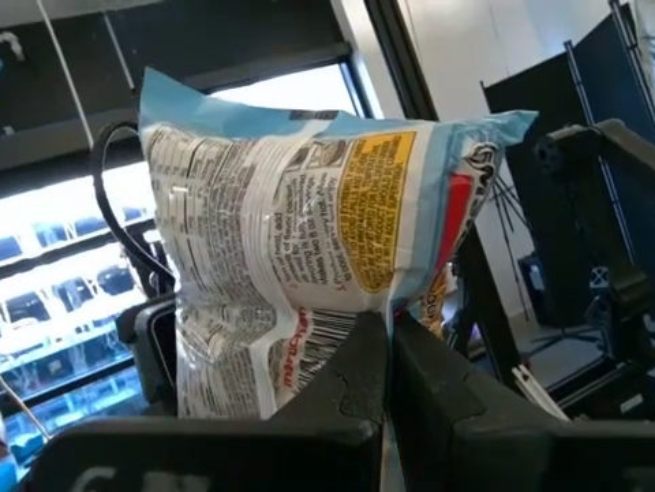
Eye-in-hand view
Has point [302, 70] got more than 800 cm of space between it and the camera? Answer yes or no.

no

